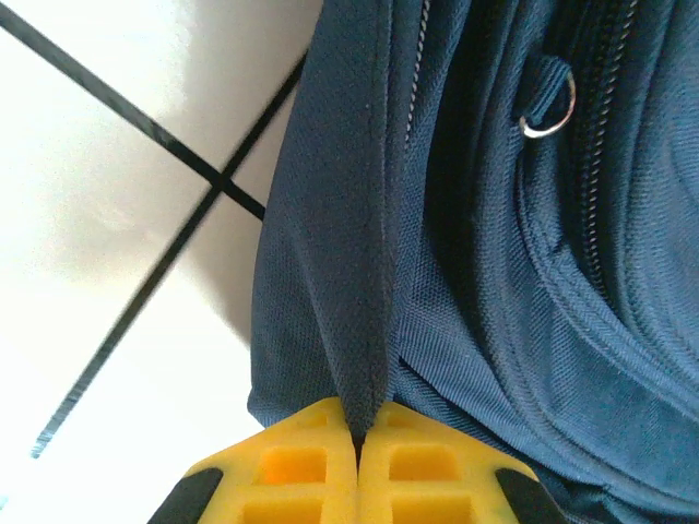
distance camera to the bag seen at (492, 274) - 0.128 metres
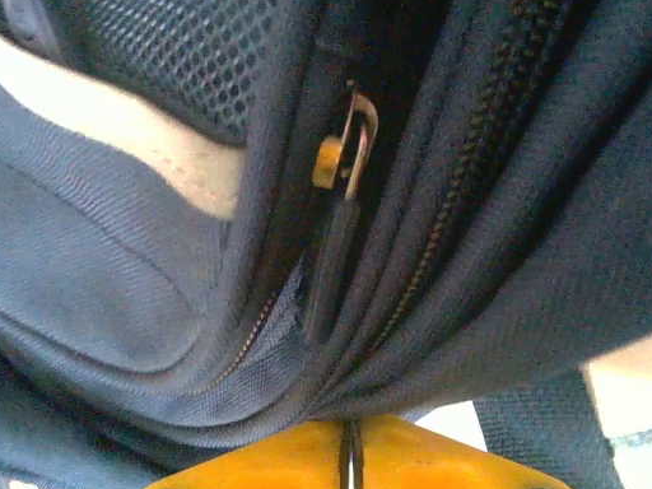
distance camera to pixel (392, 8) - 0.065 metres
